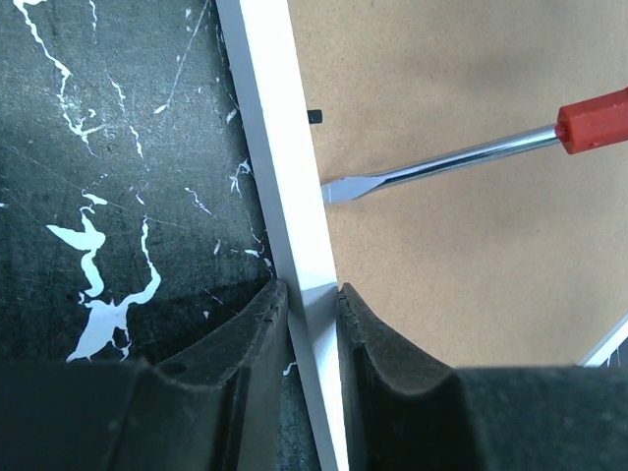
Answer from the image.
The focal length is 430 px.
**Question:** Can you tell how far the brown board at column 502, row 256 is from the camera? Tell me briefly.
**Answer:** About 21.7 cm.

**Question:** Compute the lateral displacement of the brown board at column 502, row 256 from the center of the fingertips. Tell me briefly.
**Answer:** 9.8 cm to the right to line up with the brown board at column 502, row 256.

